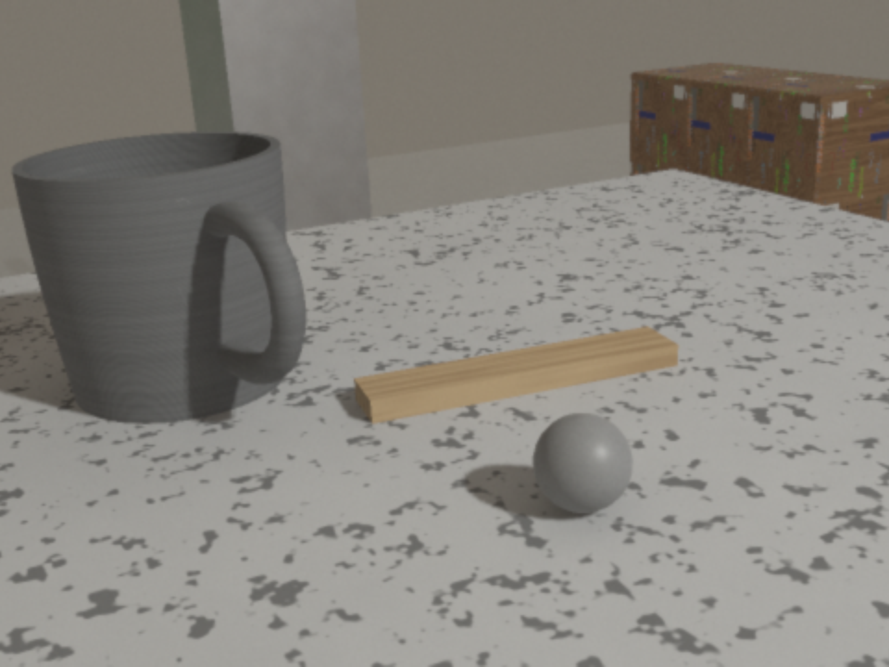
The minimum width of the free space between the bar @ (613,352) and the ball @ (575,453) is 6.0cm.
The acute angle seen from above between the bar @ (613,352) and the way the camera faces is 72 deg.
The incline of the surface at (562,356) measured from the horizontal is 2 deg.
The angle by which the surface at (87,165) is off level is 89 deg.
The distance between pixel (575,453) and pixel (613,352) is 10.0cm.
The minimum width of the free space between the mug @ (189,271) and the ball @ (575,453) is 7.5cm.
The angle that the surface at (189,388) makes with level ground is 83 deg.
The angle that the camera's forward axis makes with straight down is 70 deg.
